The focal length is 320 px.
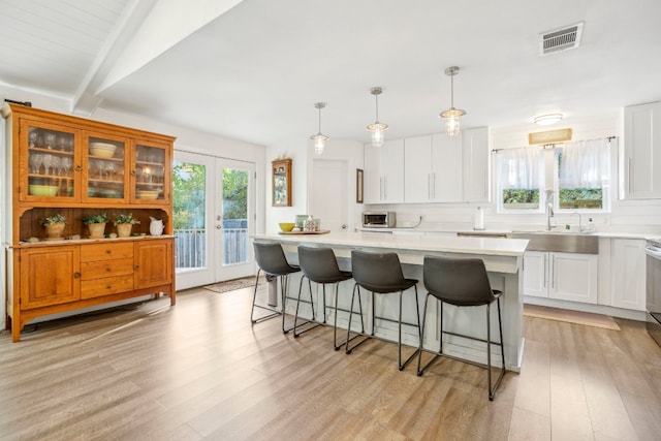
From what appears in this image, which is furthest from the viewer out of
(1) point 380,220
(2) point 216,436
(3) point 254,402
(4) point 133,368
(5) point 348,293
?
(1) point 380,220

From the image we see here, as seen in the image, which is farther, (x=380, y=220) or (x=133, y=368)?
(x=380, y=220)

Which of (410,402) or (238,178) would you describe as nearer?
(410,402)

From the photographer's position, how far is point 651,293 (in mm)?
3100

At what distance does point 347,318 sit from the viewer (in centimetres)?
318

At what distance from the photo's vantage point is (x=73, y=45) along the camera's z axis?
273 cm

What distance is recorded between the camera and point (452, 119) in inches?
105

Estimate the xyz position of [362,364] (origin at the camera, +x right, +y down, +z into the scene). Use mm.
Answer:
(244, 1111, 2486)

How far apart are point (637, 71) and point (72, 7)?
4661 millimetres

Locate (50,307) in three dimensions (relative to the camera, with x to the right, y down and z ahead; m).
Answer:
(-2.69, 0.83, 3.08)

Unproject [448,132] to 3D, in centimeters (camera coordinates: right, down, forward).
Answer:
(101, -75, 276)

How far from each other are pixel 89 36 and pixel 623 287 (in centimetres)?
578

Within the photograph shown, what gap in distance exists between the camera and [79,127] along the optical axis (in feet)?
10.9

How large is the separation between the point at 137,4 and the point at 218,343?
9.24 ft

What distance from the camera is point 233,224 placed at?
18.0 feet

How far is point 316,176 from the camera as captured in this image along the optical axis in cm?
538

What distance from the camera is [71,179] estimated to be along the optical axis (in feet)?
10.8

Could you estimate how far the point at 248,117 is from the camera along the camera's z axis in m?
4.20

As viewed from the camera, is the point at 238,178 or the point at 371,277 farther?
the point at 238,178

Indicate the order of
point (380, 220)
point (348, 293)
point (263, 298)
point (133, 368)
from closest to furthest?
point (133, 368) → point (348, 293) → point (263, 298) → point (380, 220)

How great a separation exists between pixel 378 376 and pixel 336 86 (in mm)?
2618

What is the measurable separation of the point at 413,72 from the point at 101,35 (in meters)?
2.69

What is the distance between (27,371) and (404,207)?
4993mm
